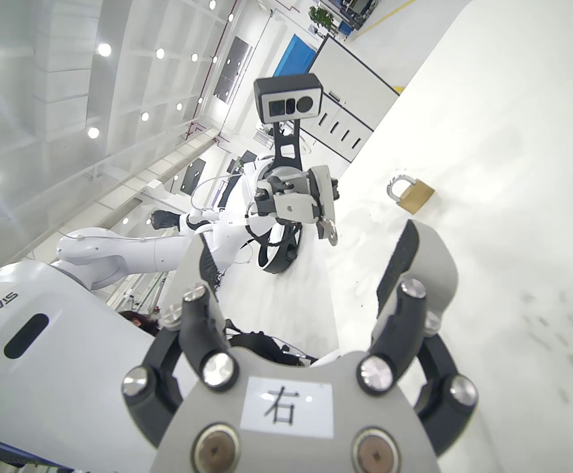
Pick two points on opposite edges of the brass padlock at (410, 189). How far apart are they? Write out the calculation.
Real size ≈ 4.3 cm
Endpoints: (399, 206), (417, 179)
Size in the image = √((417 - 399)² + (206 - 179)²) = 32 px
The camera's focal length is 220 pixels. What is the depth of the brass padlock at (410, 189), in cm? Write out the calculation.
Distance = focal length × real size / size in the image = 220 × 4.3 / 32 = 29.6 cm
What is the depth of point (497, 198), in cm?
20.7
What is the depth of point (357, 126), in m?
2.159
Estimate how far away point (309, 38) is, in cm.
516.8
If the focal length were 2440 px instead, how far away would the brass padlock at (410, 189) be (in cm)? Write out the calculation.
Distance = focal length × real size / size in the image = 2440 × 4.3 / 32 = 327.9 cm
